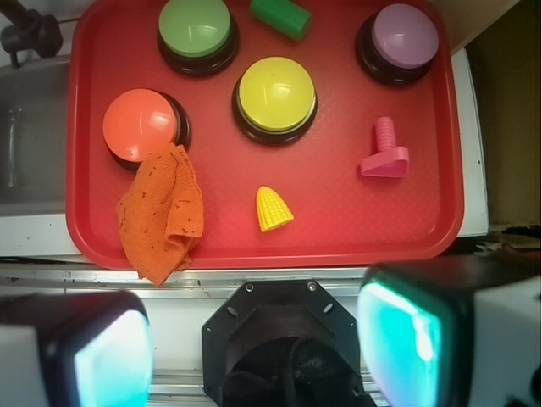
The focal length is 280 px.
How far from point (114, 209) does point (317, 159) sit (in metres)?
0.20

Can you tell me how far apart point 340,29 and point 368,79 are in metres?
0.06

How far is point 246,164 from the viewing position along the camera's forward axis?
275 millimetres

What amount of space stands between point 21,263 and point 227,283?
21.6 cm

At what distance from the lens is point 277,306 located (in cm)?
24.5

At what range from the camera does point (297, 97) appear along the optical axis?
245 millimetres

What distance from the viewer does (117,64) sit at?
0.921 feet

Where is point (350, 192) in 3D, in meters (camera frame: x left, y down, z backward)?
(-0.092, -0.015, -0.276)

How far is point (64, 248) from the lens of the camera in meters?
0.27

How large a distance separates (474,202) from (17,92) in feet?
1.68

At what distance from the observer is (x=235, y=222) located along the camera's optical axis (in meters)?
0.27

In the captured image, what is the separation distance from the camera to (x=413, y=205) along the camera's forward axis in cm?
27.7

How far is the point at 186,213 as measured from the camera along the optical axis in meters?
0.23

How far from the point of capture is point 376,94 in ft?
0.93

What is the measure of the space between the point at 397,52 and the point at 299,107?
118 millimetres

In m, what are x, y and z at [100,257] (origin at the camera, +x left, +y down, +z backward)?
(0.146, 0.046, -0.254)

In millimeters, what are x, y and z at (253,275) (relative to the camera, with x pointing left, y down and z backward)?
(4, 64, -262)

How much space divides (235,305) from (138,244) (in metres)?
0.10
